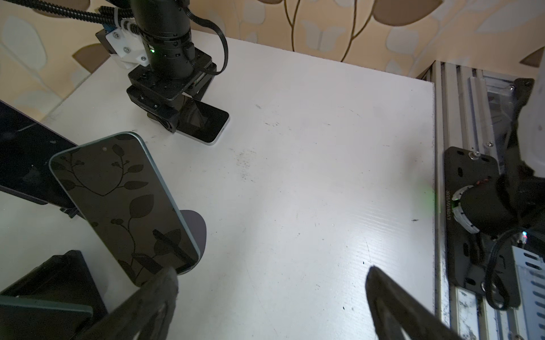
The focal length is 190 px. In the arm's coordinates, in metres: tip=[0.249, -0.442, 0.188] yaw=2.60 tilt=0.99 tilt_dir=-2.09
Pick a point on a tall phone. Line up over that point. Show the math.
Tall phone: at (106, 174)
Going straight down, the gripper lands at: (274, 283)
Error right in the image ≈ -0.145 m
Error up in the image ≈ 0.078 m
Image right, in the arm's axes = (cos(yaw), sin(yaw)) = (cos(2.60), sin(2.60)) = (-0.857, 0.516)
Image up, in the arm's axes = (-sin(yaw), cos(yaw)) = (-0.516, -0.857)
Move = error right × image right + error up × image up = -0.145 × (-0.857, 0.516) + 0.078 × (-0.516, -0.857) = (0.084, -0.142) m
Goal = tip + move = (0.249, -0.442) + (0.084, -0.142) = (0.333, -0.584) m
Length of the move = √(0.084² + (-0.142)²) = 0.165 m
Lined up before the move (within 0.02 m)? 0.165 ≥ 0.02, so no
